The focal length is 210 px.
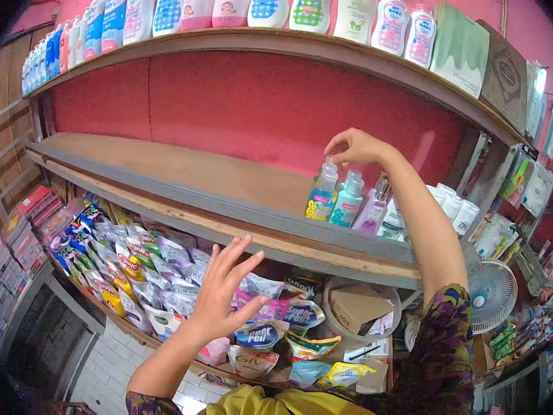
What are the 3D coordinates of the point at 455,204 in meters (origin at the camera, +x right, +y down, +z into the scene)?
(0.370, -0.007, 0.322)

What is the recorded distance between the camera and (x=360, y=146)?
1.061 feet

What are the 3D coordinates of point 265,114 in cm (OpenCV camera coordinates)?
(-3.3, -27.3, 58.0)

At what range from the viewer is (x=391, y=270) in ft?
1.197

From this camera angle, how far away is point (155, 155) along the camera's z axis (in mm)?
565

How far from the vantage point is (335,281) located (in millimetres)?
631

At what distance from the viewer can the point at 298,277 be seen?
0.781 meters

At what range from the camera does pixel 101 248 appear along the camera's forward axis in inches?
23.27

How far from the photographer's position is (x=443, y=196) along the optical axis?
0.327 metres

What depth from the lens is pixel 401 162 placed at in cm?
27.5

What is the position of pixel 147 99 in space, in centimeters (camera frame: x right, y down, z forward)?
(-46.4, -38.3, 57.8)

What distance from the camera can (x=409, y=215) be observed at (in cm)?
26.8
